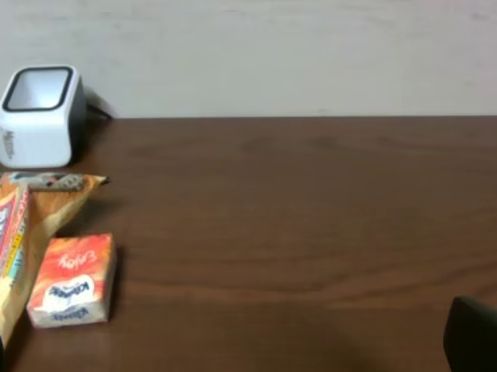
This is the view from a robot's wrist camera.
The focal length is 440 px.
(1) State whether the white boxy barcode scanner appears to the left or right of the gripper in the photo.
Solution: Left.
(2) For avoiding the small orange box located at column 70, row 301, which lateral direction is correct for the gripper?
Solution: Right.
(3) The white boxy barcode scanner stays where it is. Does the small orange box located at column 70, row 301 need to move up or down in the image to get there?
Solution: Up.
